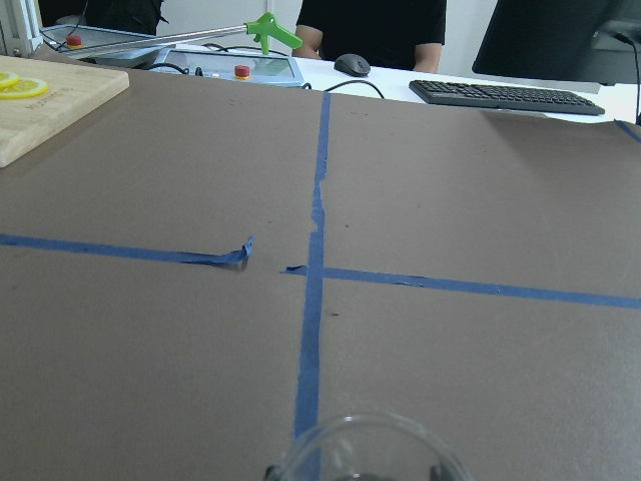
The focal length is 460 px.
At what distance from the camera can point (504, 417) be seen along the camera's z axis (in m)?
0.208

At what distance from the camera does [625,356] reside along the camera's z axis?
0.824 feet

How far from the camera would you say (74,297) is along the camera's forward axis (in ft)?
0.790

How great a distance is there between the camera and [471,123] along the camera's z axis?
577 mm

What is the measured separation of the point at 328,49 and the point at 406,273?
1.442 m

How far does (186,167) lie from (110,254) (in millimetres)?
128

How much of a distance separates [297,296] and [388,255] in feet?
0.253

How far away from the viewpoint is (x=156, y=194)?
0.340 meters

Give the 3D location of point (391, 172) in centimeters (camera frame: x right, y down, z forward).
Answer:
(6.3, -6.0, 42.3)

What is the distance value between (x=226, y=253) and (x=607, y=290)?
248mm

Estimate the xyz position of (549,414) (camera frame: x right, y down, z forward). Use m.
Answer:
(0.105, 0.081, 0.213)

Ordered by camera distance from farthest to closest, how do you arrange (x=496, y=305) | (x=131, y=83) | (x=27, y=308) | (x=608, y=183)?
(x=131, y=83) → (x=608, y=183) → (x=496, y=305) → (x=27, y=308)

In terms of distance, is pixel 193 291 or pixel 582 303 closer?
pixel 193 291

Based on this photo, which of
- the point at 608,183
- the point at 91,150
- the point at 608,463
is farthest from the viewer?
the point at 608,183

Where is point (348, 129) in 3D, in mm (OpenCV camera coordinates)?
(29, -119, 505)

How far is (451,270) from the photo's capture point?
0.989 ft

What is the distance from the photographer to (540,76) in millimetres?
691

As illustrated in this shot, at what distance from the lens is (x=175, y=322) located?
23.4 cm

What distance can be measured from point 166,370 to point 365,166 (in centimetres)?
27.5

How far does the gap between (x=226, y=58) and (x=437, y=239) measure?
33.27 inches

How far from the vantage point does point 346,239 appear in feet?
1.045

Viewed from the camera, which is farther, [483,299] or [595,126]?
[595,126]

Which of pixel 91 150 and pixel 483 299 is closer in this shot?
pixel 483 299
